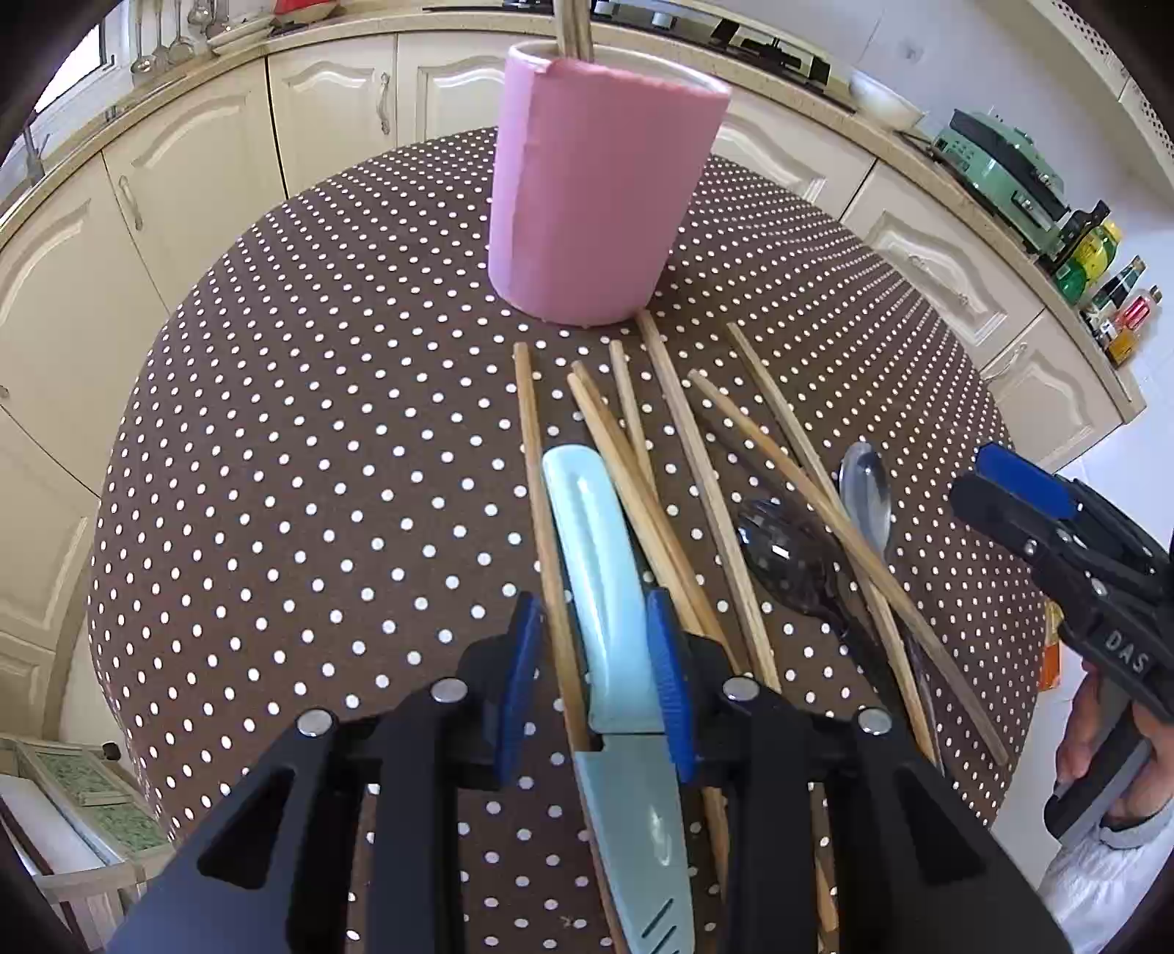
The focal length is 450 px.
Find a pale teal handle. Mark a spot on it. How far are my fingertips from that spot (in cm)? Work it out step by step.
Where the fingertips would meet: pixel (589, 609), depth ≈ 13.1 cm
Pale teal handle: pixel (588, 518), depth ≈ 13.4 cm
Ahead = object depth - fingertip depth = 13.4 - 13.1 = 0.3 cm
Right of the fingertips ≈ 0.0 cm
Down from the fingertips ≈ -2.7 cm
Straight-line distance = √(ahead² + right² + down²) = √(0.3² + 0.0² + (-2.7)²) = 2.7 cm
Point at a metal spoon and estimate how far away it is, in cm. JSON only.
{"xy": [866, 494], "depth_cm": 16.5}
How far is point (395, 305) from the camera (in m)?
0.169
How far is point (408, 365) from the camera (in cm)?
15.7
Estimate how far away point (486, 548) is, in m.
0.134
